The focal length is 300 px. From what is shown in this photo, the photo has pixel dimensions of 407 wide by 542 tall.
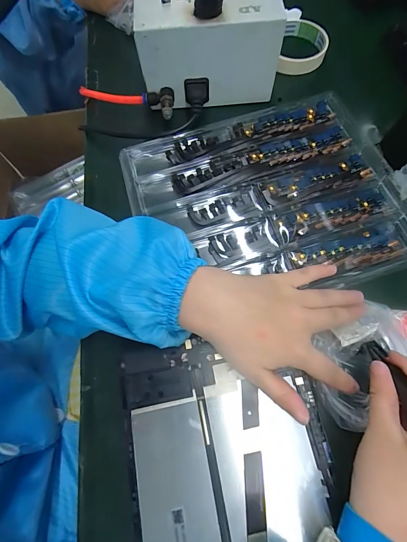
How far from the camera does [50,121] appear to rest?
0.601 metres

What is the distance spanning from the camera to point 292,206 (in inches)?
12.26

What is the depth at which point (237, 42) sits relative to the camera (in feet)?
0.963

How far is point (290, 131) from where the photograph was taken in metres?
0.335

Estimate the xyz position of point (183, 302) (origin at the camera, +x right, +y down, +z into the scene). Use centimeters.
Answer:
(-1.5, 2.0, 21.8)

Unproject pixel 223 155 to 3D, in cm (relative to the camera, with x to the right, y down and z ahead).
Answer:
(2.3, -13.6, 33.1)

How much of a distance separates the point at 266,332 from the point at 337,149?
230 mm

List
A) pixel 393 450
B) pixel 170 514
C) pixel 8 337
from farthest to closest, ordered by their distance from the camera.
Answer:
pixel 8 337
pixel 170 514
pixel 393 450

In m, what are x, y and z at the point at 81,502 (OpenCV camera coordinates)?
(-0.099, 0.184, 0.261)

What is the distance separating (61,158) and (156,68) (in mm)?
467

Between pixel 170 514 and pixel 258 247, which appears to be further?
pixel 258 247

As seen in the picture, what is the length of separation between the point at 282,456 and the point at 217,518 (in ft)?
0.205

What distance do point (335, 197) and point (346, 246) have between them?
5.5cm

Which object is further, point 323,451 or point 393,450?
point 323,451

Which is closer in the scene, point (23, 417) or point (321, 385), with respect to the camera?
point (321, 385)

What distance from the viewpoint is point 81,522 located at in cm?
25.8

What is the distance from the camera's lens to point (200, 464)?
244 mm

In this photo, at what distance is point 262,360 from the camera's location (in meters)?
0.232

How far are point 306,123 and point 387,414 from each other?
0.300 meters

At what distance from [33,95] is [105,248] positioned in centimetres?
67.8

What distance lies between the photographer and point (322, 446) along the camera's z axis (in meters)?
0.242

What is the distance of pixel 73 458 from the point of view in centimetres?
37.6

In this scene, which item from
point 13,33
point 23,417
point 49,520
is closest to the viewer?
point 23,417
